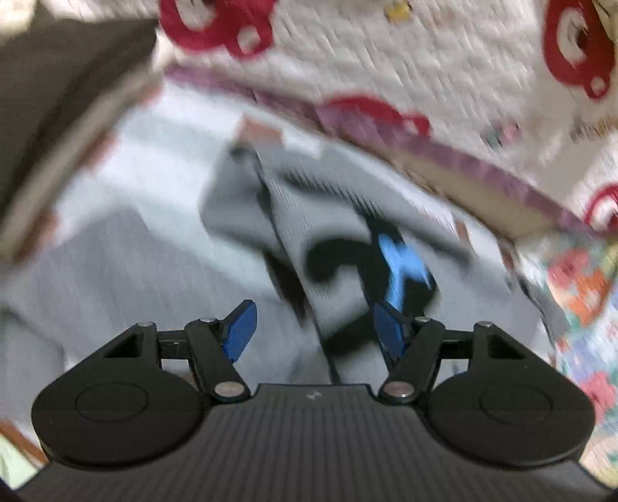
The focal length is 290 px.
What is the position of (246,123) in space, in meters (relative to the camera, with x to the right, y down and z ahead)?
(-0.098, -0.177, 0.399)

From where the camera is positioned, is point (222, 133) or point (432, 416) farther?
point (222, 133)

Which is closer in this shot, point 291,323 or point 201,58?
point 291,323

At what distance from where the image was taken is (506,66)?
312 mm

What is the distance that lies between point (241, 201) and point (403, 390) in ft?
0.96

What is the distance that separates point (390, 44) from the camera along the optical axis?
33.5cm

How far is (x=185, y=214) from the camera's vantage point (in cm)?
28.5

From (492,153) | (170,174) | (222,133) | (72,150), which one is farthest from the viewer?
(492,153)

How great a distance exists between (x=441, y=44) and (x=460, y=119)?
13.4cm

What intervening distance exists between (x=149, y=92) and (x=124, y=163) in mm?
142

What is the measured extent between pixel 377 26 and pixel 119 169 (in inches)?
15.06

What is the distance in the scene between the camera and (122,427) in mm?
41

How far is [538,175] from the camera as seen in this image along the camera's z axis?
443mm

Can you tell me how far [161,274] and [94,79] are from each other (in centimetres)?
21.5

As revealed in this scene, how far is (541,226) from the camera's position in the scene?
54.9 centimetres

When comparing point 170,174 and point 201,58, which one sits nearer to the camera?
point 170,174

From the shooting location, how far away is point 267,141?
397mm

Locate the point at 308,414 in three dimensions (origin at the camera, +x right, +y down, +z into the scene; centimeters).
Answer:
(-0.1, 3.6, 5.4)

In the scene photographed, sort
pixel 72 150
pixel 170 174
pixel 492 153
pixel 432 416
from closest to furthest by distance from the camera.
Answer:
1. pixel 432 416
2. pixel 72 150
3. pixel 170 174
4. pixel 492 153

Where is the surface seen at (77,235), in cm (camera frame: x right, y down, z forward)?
(-23.1, -0.7, 21.6)

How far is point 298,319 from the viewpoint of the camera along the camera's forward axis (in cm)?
27.5

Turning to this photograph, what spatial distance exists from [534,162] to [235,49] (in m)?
0.57

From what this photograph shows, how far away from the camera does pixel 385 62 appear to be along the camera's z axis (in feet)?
1.18
